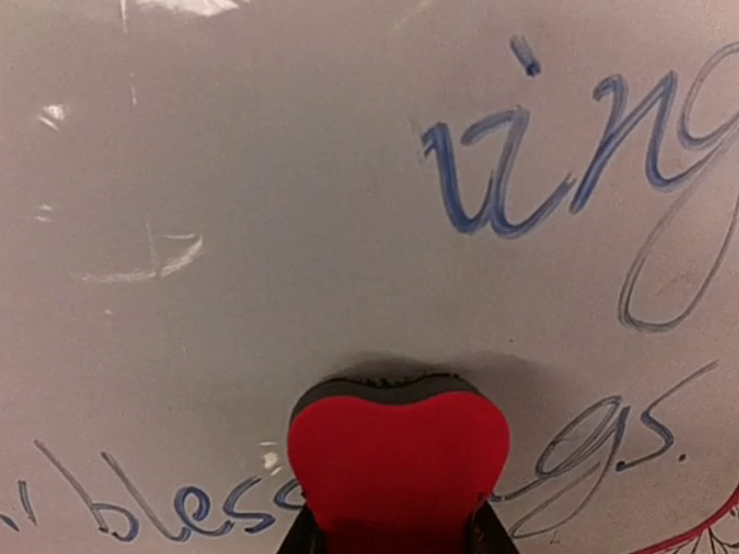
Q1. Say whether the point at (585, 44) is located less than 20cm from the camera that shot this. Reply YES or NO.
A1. YES.

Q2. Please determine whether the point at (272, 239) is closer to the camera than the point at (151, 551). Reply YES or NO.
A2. YES.

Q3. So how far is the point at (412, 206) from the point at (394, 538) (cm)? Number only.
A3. 5.7

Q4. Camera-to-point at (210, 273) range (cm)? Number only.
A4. 8.8

